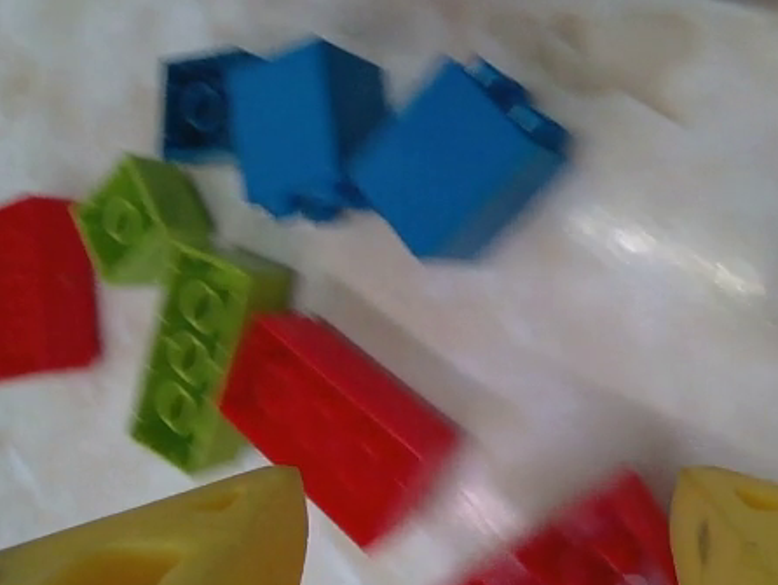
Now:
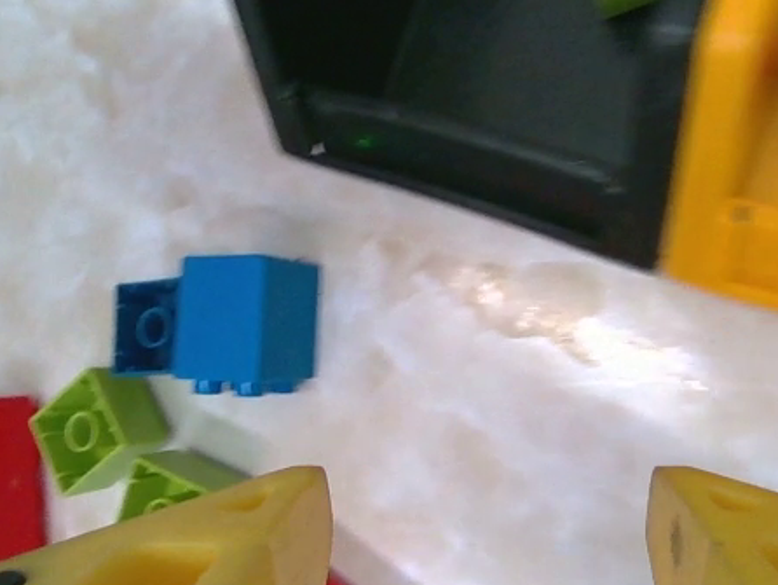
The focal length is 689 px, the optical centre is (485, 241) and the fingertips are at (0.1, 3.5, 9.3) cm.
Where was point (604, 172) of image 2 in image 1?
out of view
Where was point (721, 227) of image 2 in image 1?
out of view
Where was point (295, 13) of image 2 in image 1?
out of view
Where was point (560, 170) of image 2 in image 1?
out of view
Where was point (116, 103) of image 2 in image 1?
out of view
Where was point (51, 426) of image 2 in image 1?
[94, 218]
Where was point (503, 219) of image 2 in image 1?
out of view
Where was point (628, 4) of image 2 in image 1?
out of view
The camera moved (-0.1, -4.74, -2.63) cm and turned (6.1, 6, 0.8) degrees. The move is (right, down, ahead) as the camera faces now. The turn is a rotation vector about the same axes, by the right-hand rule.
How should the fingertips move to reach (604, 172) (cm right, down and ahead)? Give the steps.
Match in image 1: out of view, so can't triangulate
Estimated depth: about 16.2 cm
Right of the camera = (x - centre x) * depth / focal length = (604 - 485) * 16.2 / 689 = 2.8 cm
Down from the camera = (y - centre y) * depth / focal length = (172 - 241) * 16.2 / 689 = -1.6 cm
Offset = (right, down, depth) - fingertips = (2.8, -1.6, 16.2) - (0.1, 3.5, 9.3) = (2.7, -5.1, 6.9) cm
Would the fingertips close on that exact spot? no
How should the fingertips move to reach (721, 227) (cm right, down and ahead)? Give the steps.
Match in image 1: out of view, so can't triangulate
Estimated depth: about 14.9 cm
Right of the camera = (x - centre x) * depth / focal length = (721 - 485) * 14.9 / 689 = 5.1 cm
Down from the camera = (y - centre y) * depth / focal length = (227 - 241) * 14.9 / 689 = -0.3 cm
Offset = (right, down, depth) - fingertips = (5.1, -0.3, 14.9) - (0.1, 3.5, 9.3) = (5.0, -3.8, 5.6) cm
Would the fingertips close on that exact spot? no
